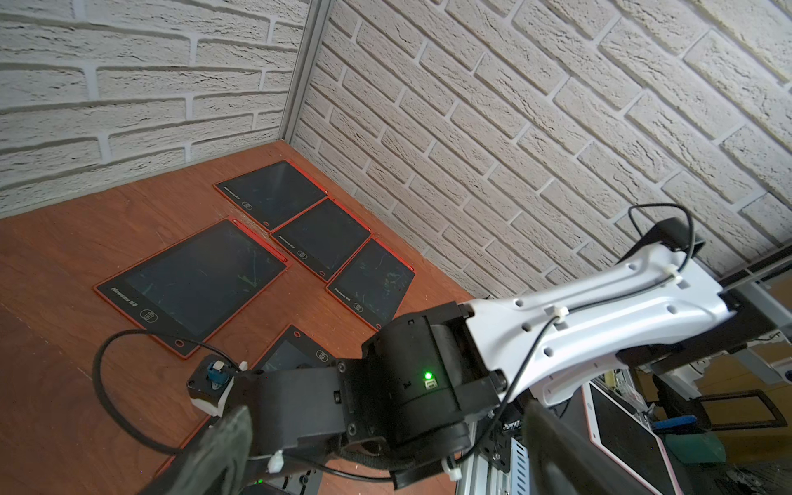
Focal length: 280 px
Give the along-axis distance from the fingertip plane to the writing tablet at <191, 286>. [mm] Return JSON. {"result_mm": 283}
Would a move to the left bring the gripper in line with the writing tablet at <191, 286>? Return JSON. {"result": true}
